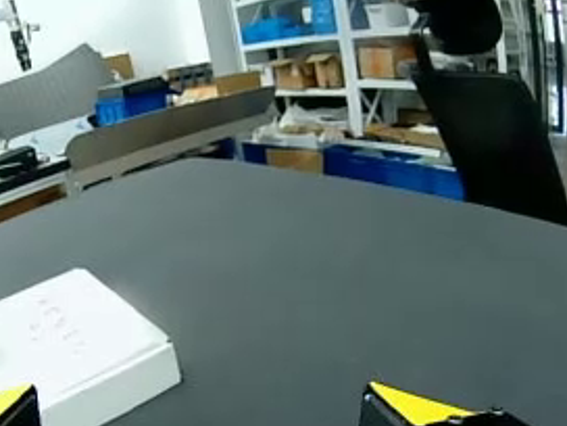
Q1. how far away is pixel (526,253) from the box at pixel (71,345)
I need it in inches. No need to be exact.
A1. 18 in.

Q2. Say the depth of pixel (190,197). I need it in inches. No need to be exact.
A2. 30 in.

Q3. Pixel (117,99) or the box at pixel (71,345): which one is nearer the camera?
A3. The box at pixel (71,345).

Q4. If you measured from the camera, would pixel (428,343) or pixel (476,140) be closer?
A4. Pixel (428,343).

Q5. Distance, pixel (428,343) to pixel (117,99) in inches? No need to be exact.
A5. 93 in.

